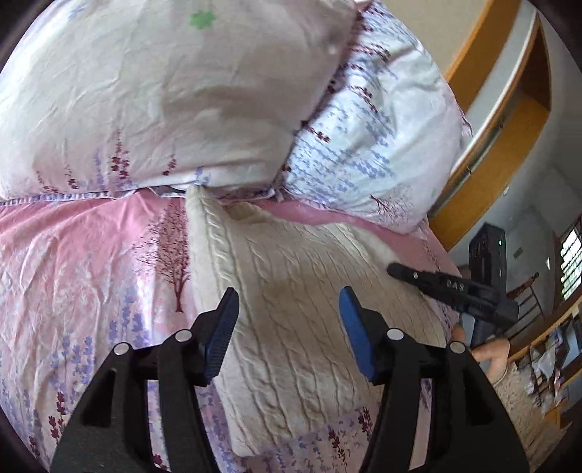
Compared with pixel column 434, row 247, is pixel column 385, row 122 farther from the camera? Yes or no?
No.
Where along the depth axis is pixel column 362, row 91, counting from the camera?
Estimated at 24.5cm.
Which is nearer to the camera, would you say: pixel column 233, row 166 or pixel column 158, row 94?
Closer: pixel column 158, row 94
